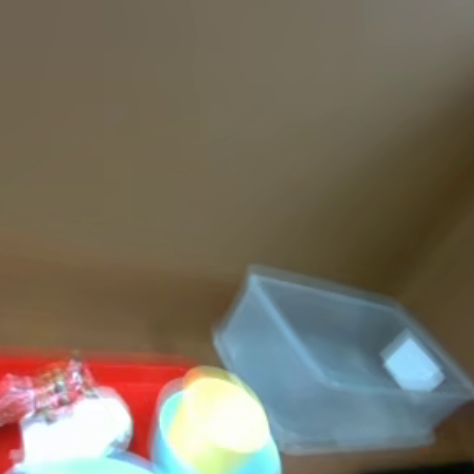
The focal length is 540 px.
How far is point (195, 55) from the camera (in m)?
0.574
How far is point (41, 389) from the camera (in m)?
0.450
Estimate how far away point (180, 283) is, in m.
0.756
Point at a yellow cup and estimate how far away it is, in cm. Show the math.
Location: (218, 433)
Endpoints: (182, 392), (247, 457)
Size in pixels = sqrt((247 - 182)**2 + (457 - 392)**2) = 92 px
Actual size ~ 7.0 cm
Distance from the camera = focal length * actual size / size in pixels = 540 * 7.0 / 92 = 41.1 cm
